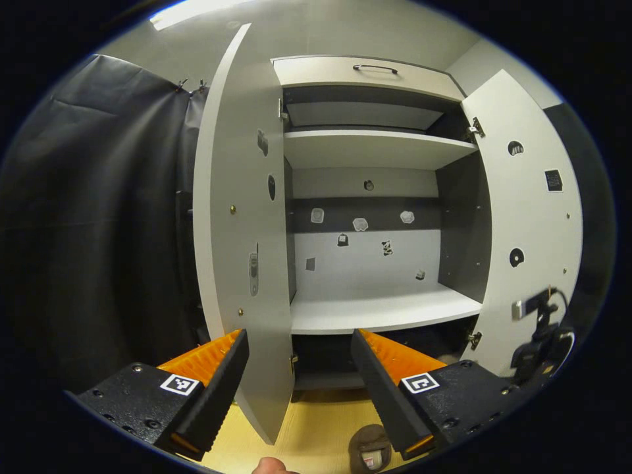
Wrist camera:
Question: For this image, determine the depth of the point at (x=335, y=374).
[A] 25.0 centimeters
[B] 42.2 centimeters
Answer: [B]

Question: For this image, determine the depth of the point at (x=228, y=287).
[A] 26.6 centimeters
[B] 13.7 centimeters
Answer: [B]

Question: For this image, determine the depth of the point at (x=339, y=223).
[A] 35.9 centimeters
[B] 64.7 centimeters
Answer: [B]

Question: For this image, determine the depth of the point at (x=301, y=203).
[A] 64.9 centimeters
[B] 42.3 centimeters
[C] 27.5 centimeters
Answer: [A]

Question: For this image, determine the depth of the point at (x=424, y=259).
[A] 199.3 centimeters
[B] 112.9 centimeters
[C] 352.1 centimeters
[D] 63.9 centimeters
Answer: [D]

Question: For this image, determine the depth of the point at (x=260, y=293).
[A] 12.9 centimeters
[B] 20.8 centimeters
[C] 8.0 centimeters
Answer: [B]

